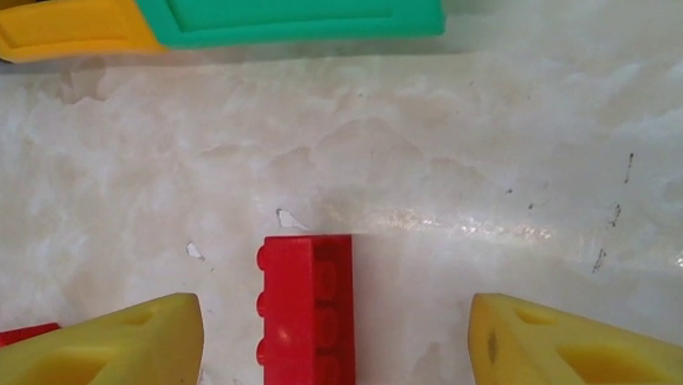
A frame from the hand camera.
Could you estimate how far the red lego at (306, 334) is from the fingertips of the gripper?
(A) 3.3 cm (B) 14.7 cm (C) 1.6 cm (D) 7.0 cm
D

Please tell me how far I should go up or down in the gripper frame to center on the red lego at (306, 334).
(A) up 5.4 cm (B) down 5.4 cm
B

